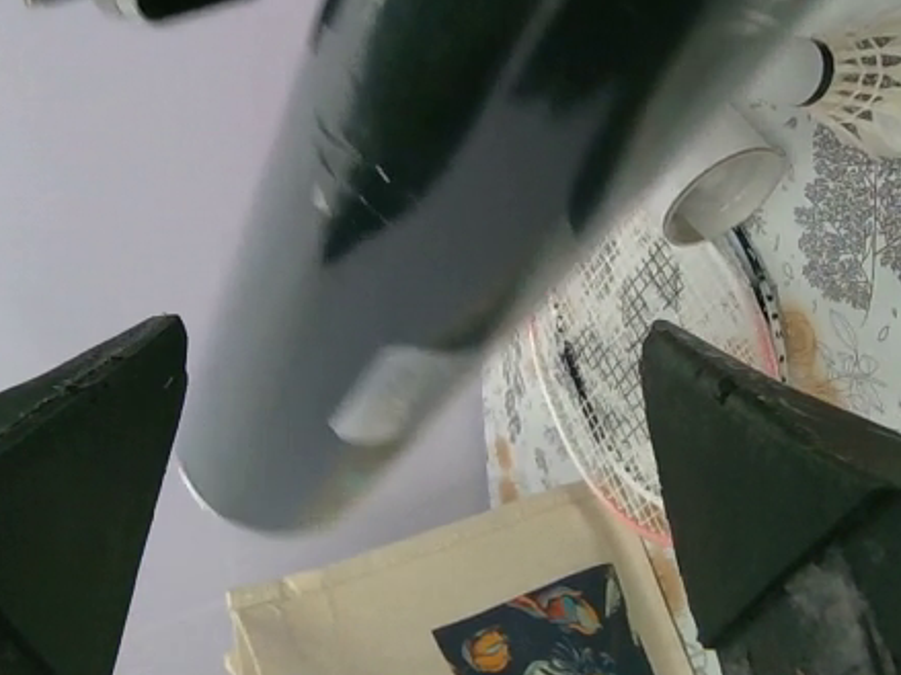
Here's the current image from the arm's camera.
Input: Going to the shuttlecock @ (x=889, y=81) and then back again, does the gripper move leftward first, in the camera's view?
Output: no
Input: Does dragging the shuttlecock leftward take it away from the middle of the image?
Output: no
